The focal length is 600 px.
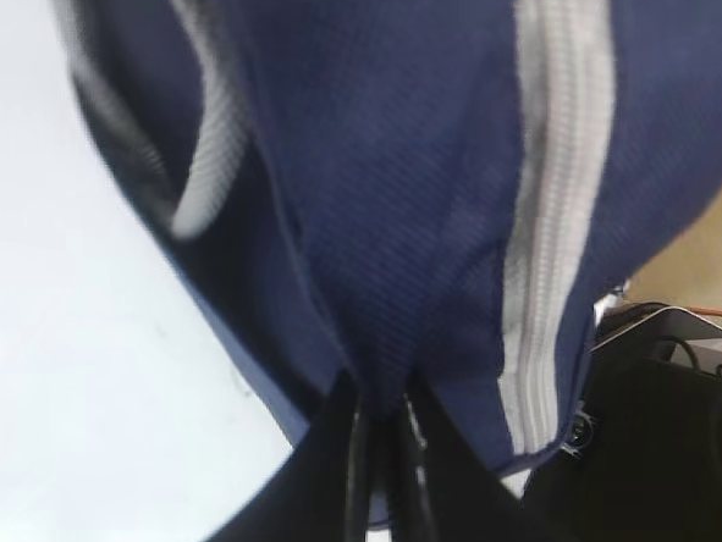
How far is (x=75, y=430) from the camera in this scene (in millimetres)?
316

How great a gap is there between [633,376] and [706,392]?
161 millimetres

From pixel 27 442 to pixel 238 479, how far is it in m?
0.110

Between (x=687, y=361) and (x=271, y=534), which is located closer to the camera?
(x=271, y=534)

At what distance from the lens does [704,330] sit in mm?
936

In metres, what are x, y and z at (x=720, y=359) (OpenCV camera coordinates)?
(0.492, 0.121, 0.828)

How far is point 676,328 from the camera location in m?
0.963

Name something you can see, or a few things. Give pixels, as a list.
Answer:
- cloth [393,167]

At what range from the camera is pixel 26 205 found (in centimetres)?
34.0

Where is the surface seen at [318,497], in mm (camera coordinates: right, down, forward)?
(-5, 28, 75)

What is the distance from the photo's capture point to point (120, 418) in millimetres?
317

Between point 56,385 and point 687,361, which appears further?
point 687,361

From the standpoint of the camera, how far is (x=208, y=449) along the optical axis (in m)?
0.314

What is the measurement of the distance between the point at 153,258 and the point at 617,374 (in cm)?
81.3

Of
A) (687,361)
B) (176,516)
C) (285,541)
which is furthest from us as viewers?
(687,361)

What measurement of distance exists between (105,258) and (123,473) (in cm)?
11.4

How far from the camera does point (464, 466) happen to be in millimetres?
82

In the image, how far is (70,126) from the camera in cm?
34.8
